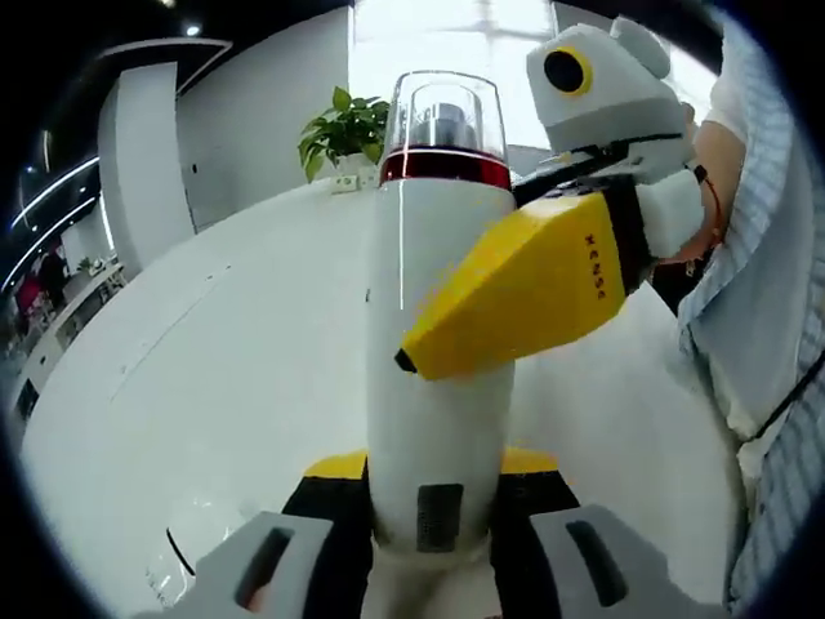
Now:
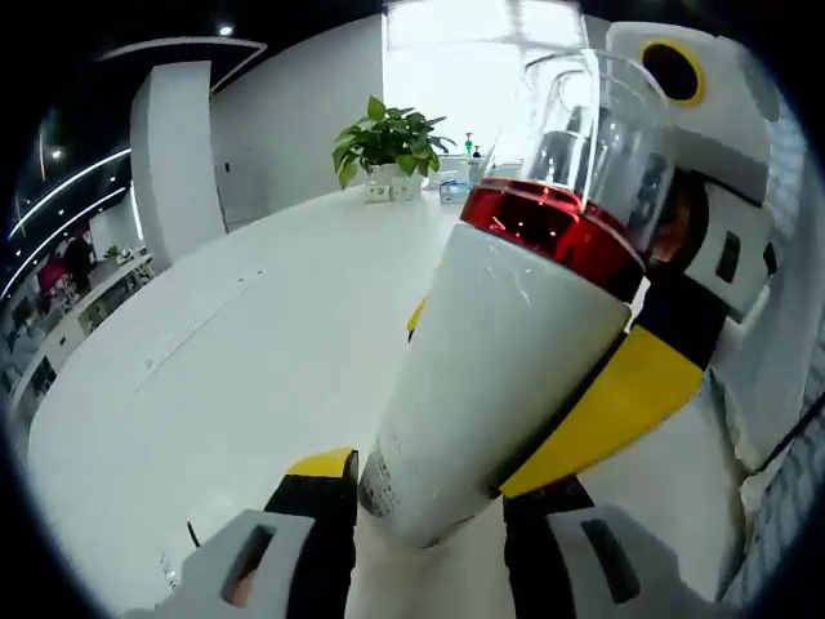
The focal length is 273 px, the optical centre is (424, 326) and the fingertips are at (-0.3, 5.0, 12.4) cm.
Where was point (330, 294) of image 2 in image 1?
[299, 284]
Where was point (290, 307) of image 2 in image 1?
[259, 299]
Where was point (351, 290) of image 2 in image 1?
[320, 279]
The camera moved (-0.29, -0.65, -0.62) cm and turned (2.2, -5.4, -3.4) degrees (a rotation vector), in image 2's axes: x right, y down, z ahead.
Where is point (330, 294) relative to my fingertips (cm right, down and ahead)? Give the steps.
Match in image 1: (299, 284)
Lens distortion: small
Corrected for the turn = (299, 284) rotated by (-2.2, 5.4, 3.4) degrees = (332, 290)
Disparity in y = 290 - 294 = -4 px, too small to triangulate
Depth ≈ 29.5 cm
Right of the camera ≈ -10.6 cm
Down from the camera ≈ -3.6 cm
From the fingertips = (right, down, depth) - fingertips = (-10.6, -3.6, 29.5) - (-0.3, 5.0, 12.4) = (-10.3, -8.6, 17.1) cm
Between the fingers? no
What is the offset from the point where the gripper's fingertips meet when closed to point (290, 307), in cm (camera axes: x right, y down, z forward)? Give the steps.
Match in image 1: (259, 299)
Lens distortion: too large to triangulate
Depth ≈ 27.8 cm
Right of the camera ≈ -14.9 cm
Down from the camera ≈ -2.1 cm
From the fingertips = (right, down, depth) - fingertips = (-14.9, -2.1, 27.8) - (-0.3, 5.0, 12.4) = (-14.6, -7.1, 15.4) cm
Between the fingers? no
